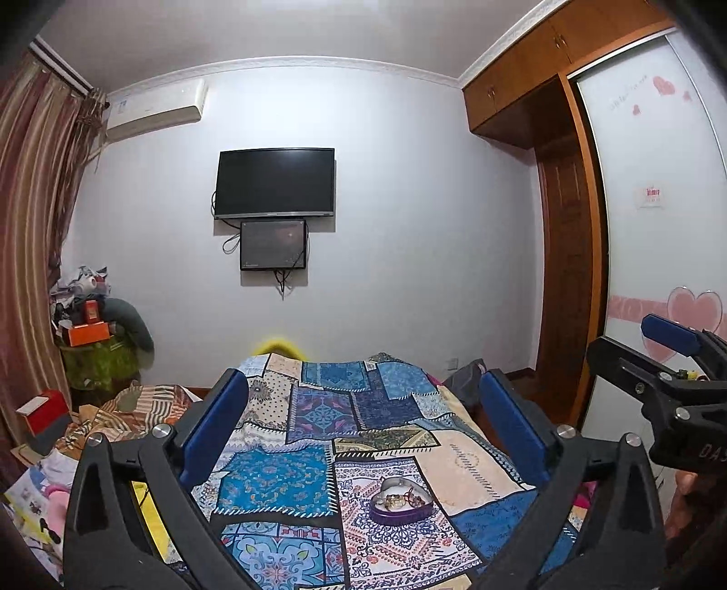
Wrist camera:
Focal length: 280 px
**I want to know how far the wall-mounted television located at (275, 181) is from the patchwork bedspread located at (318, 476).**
1.54 meters.

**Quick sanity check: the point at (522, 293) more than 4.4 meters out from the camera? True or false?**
False.

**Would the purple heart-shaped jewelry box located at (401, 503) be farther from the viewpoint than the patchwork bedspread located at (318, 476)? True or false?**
False.

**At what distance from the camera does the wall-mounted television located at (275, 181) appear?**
1.52 meters.

